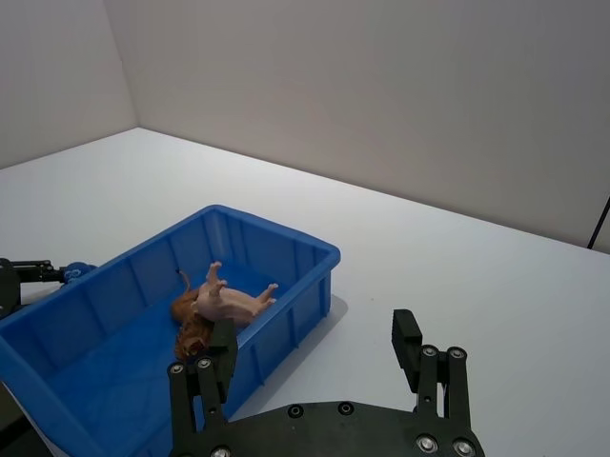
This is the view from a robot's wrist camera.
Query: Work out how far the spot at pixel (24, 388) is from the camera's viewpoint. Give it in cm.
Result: It's roughly 24 cm from the lens.
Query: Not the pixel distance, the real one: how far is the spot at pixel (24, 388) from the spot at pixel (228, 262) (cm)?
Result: It's about 23 cm.
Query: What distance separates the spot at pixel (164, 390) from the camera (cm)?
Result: Around 31 cm.
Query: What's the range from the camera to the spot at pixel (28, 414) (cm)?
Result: 23 cm, roughly.
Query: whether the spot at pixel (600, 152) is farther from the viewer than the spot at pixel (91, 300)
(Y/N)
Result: Y
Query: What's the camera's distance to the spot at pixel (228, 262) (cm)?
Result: It's roughly 45 cm from the lens.
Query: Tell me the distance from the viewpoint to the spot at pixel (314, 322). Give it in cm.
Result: Approximately 36 cm.
